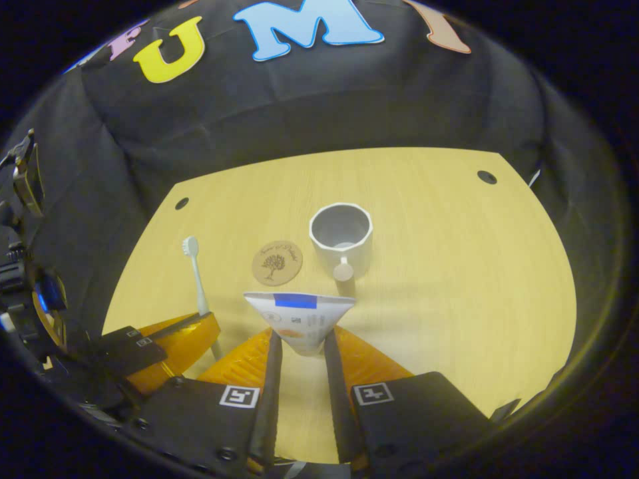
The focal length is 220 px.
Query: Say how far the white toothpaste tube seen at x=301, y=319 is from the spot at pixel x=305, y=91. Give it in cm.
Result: 60.8 cm
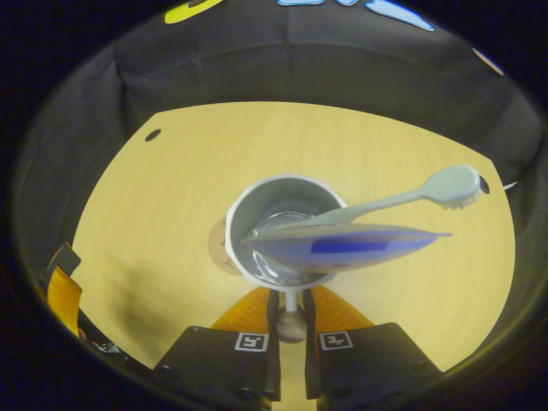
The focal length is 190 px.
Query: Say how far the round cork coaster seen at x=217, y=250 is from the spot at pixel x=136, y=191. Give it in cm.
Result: 25.2 cm
